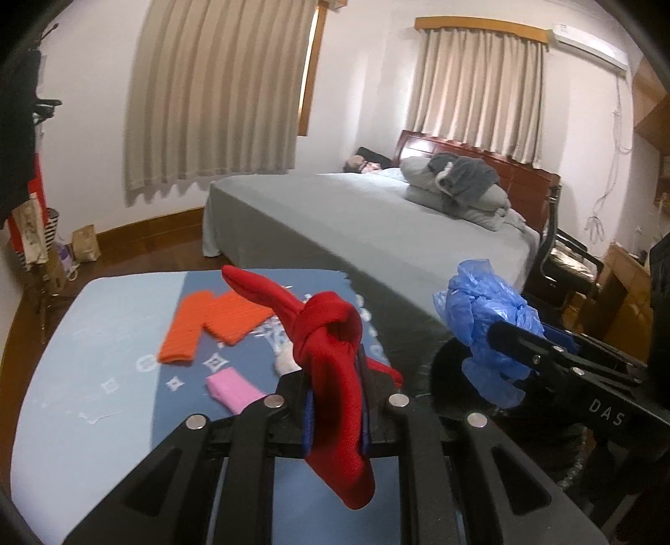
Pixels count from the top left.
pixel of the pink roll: (233, 390)
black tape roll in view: no
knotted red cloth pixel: (335, 360)
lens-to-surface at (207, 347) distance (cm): 32.0
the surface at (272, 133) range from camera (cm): 194.3
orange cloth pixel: (213, 323)
